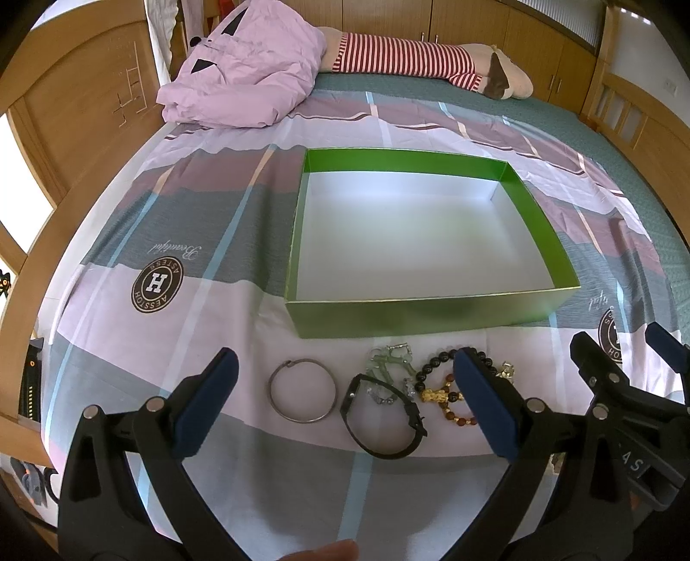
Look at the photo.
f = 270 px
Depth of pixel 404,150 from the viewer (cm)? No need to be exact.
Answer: 30 cm.
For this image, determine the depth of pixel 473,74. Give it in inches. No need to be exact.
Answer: Its depth is about 28 in.
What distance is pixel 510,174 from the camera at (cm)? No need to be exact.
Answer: Depth: 30 cm.
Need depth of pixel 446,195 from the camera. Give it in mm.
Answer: Pixel 446,195 sits about 352 mm away.
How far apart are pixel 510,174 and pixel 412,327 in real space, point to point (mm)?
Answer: Just about 261 mm.
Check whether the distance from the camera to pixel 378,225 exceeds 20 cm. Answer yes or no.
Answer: Yes
